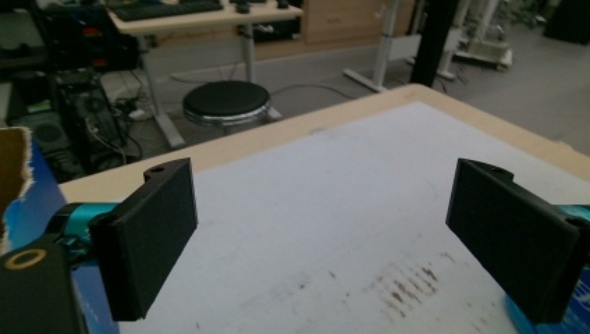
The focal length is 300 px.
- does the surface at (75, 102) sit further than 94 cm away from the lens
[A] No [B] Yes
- [B]
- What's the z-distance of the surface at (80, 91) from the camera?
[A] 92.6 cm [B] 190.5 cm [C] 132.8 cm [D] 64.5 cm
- [C]
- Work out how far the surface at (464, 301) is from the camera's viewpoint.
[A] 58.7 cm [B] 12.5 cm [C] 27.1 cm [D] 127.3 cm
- [C]
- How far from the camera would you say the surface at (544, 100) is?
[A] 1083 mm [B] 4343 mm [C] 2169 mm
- [C]
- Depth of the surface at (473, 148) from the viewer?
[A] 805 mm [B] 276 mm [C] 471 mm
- [C]
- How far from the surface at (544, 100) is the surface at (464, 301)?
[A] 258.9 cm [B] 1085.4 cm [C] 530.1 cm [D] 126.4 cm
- [A]
